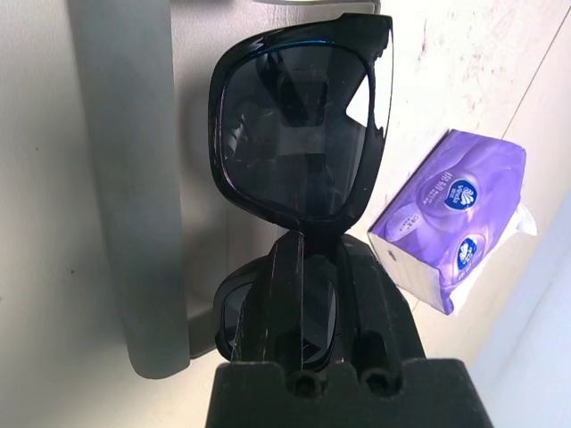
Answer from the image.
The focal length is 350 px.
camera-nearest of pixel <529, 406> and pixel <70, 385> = pixel <70, 385>
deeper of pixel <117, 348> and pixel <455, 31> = pixel <455, 31>
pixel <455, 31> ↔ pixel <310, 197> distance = 21.0 centimeters
